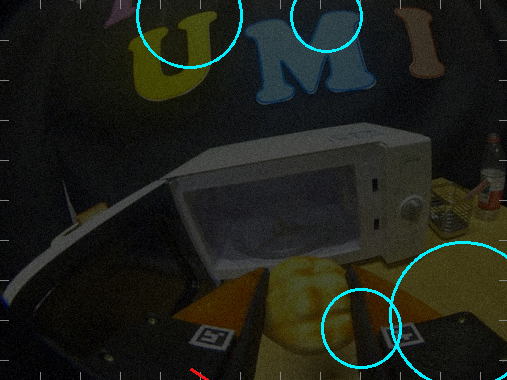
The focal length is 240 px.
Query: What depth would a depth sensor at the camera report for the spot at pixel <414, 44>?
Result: 46.3 cm.
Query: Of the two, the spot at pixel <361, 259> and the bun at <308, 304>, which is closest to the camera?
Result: The bun at <308, 304>.
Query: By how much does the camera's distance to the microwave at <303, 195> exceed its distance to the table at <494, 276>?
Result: 35.2 cm.
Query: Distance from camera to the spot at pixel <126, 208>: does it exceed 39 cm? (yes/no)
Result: No.
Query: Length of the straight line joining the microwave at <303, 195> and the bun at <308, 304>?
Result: 46.9 cm.
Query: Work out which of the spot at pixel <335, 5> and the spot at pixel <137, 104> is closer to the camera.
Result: The spot at pixel <335, 5>.
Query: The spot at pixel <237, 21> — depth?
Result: 54.2 cm.
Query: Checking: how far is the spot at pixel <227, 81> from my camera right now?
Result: 61.5 cm.
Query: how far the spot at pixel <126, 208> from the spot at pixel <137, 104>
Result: 57.4 cm.
